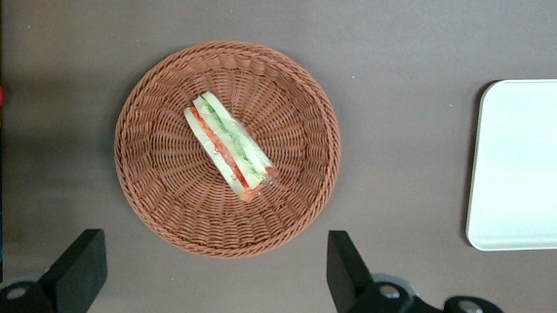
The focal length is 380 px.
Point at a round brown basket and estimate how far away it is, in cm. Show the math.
Location: (157, 199)
Opposite edges: (114, 150), (339, 150)
Span in the image = 339 - 114 = 225 px
Actual span ≈ 29.1 cm
Distance = focal length × actual span / span in the image = 380 × 29.1 / 225 = 49.1 cm
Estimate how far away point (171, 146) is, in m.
0.527
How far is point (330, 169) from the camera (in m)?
0.492
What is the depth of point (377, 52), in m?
0.517
